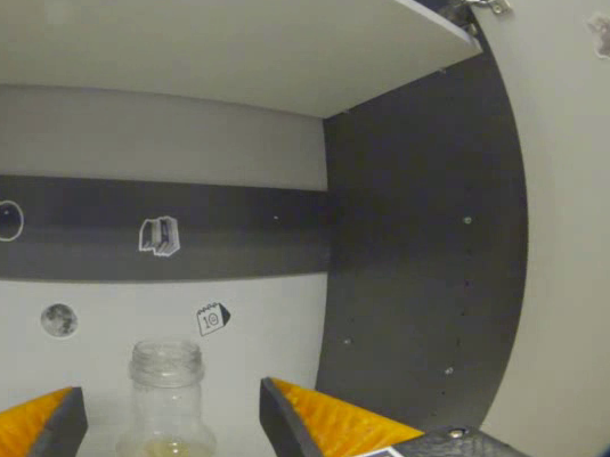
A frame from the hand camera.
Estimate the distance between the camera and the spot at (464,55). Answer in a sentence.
From where the picture was taken, the spot at (464,55) is about 12.0 inches away.
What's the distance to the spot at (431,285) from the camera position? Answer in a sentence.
The estimated depth of the spot at (431,285) from the camera is 14.4 inches.
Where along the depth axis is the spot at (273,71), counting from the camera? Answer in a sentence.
Along the camera's viewing axis, the spot at (273,71) is 13.3 inches out.
